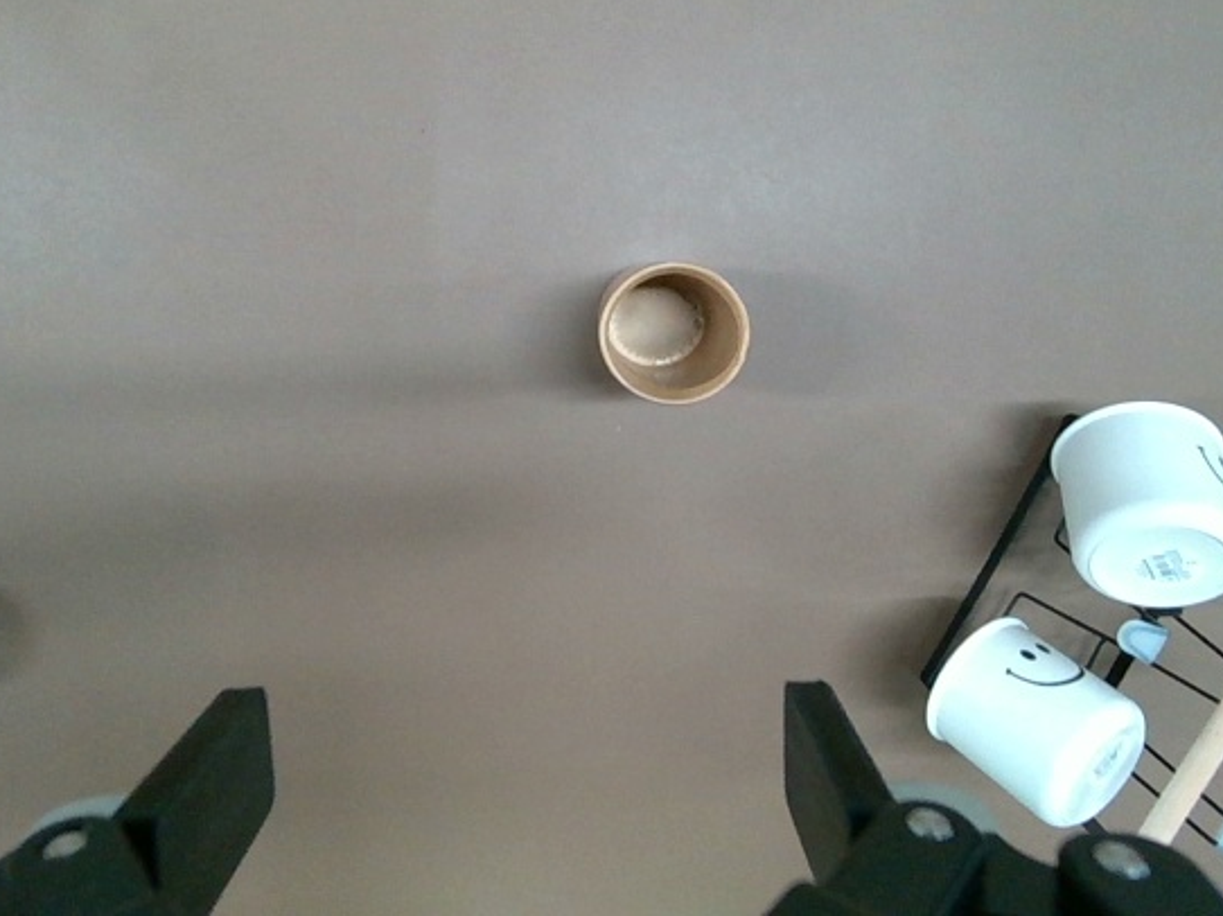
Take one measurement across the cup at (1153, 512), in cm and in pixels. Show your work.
Physical size ≈ 11.7 cm
Endpoints: (1126, 405), (1177, 606)
Size in the image = √((1177 - 1126)² + (606 - 405)²) = 207 px
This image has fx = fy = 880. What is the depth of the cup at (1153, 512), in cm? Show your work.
Depth = focal length · physical size / size in the image = 880 · 11.7 / 207 = 49.7 cm
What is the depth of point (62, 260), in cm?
59.6
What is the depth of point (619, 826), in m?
0.66
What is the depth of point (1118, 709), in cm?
48.5
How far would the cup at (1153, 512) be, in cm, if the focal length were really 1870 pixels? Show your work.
Depth = focal length · physical size / size in the image = 1870 · 11.7 / 207 = 105.7 cm
